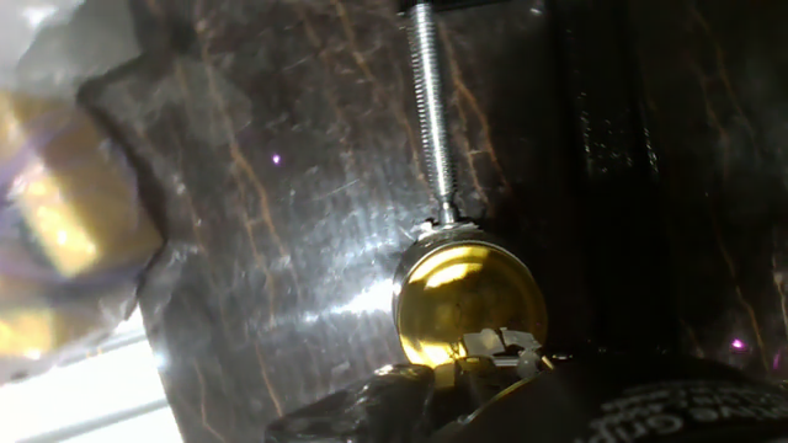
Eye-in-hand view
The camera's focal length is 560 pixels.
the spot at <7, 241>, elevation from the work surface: 3.4 in
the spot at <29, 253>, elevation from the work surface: 3.3 in
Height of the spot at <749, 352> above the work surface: 0.0 in
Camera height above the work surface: 13.8 in
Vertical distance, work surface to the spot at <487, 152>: 0.0 in
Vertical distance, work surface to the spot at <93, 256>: 2.7 in
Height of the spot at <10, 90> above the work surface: 2.8 in
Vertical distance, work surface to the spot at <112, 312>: 0.8 in
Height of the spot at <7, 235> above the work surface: 3.4 in
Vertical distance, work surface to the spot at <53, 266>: 3.0 in
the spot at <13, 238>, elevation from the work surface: 3.3 in
